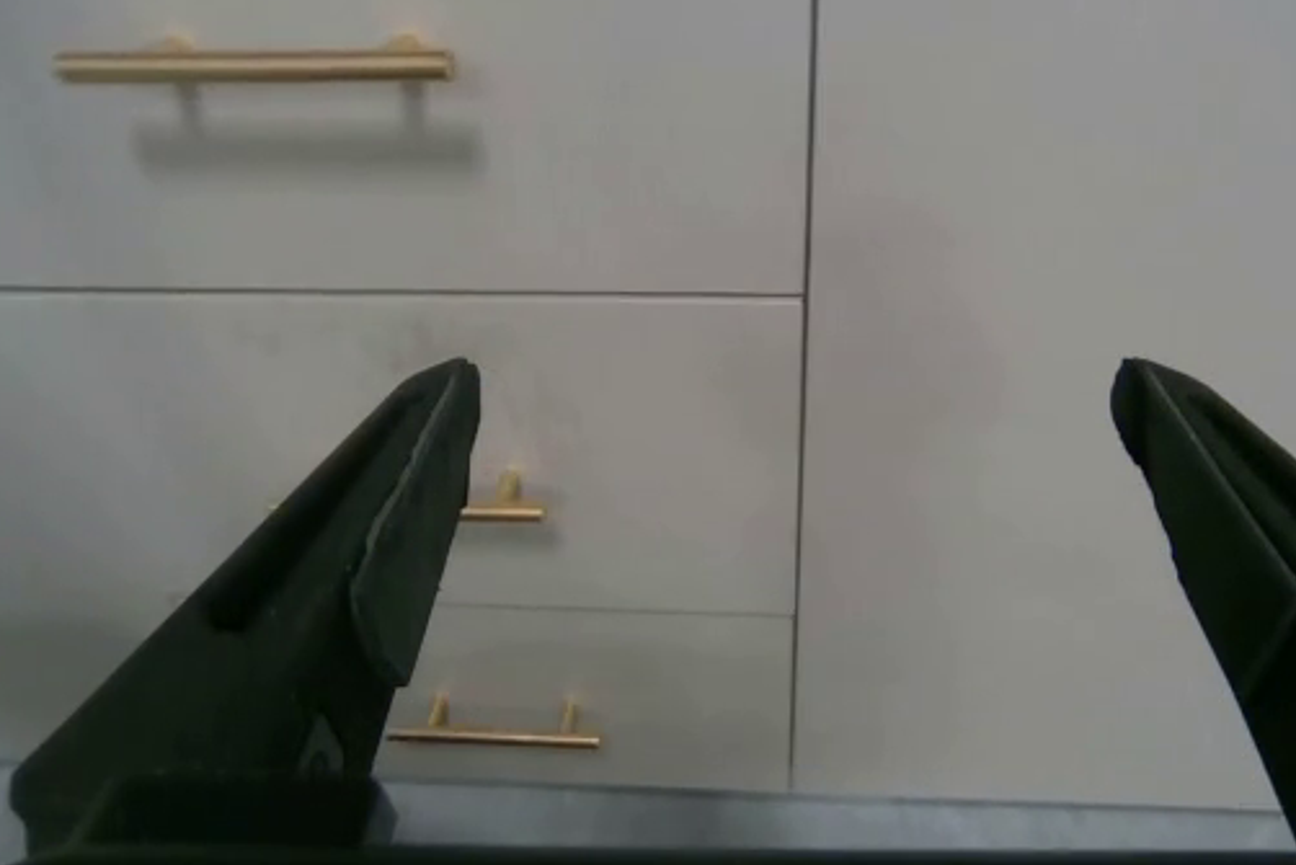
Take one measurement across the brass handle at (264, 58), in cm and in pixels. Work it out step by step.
Actual size ~ 14.1 cm
Opposite edges: (55, 58), (453, 58)
Size in the image = 453 - 55 = 398 px
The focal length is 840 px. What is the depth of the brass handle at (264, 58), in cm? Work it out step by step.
Distance from the camera = focal length * actual size / size in the image = 840 * 14.1 / 398 = 29.8 cm
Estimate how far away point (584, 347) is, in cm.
37.9
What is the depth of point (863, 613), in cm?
49.7
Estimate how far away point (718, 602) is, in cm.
49.4
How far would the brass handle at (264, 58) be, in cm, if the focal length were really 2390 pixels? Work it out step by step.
Distance from the camera = focal length * actual size / size in the image = 2390 * 14.1 / 398 = 84.7 cm
